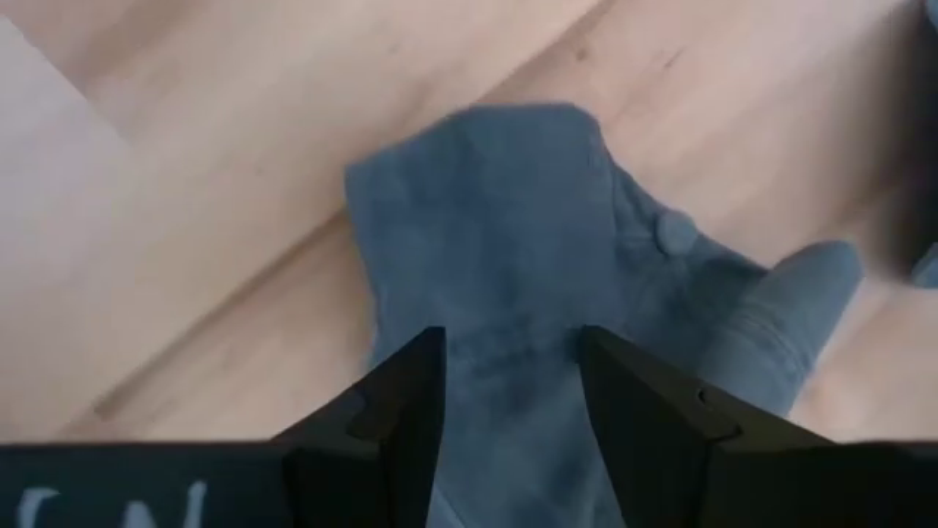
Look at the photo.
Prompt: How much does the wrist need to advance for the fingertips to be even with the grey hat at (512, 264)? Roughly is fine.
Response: 3 cm

